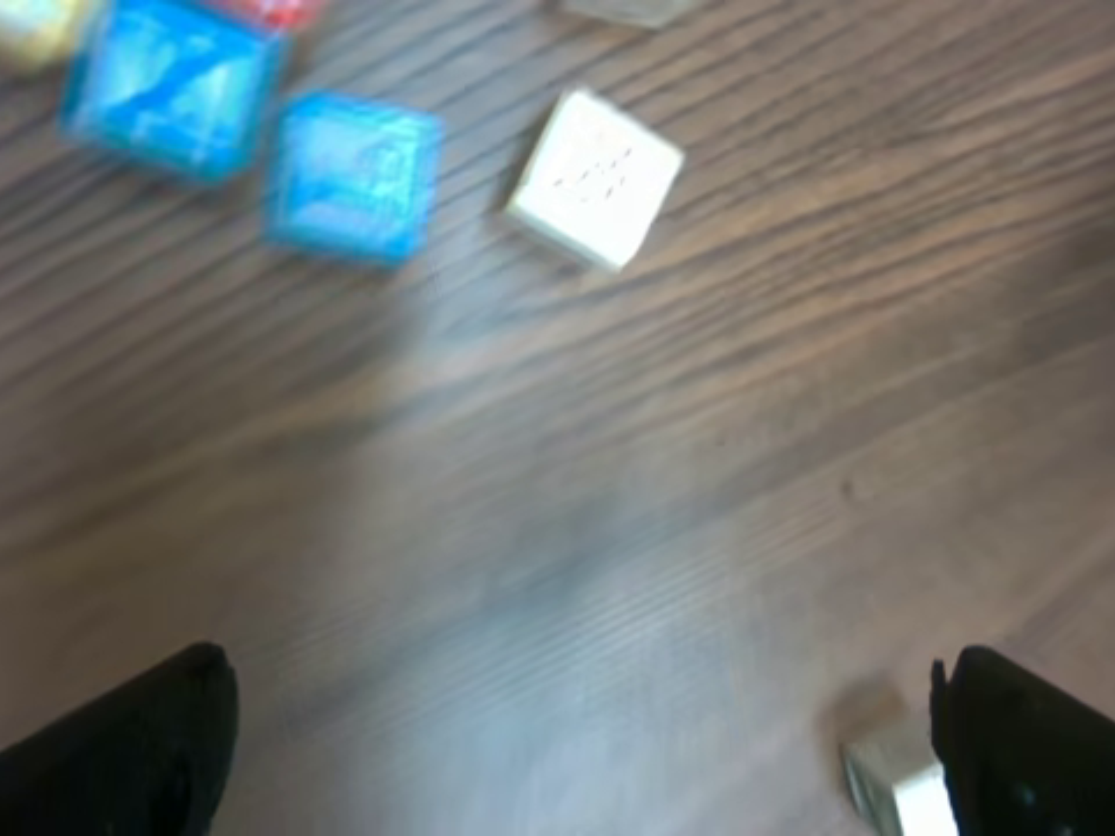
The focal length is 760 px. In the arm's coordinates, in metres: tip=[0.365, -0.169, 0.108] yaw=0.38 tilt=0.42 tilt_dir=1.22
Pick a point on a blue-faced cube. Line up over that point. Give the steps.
Blue-faced cube: pixel (356, 154)
Going straight down, the gripper lands at: (455, 482)
Error right in the image ≈ -0.024 m
Error up in the image ≈ 0.078 m
Image right, in the arm's axes = (cos(yaw), sin(yaw)) = (cos(0.38), sin(0.38)) = (0.929, 0.371)
Image up, in the arm's axes = (-sin(yaw), cos(yaw)) = (-0.371, 0.929)
Move = error right × image right + error up × image up = -0.024 × (0.929, 0.371) + 0.078 × (-0.371, 0.929) = (-0.051, 0.064) m
Target = tip + move = (0.365, -0.169) + (-0.051, 0.064) = (0.314, -0.105) m
Distance to move = √((-0.051)² + 0.064²) = 0.082 m
Lined up already (within 0.02 m)? 0.082 ≥ 0.02, so no
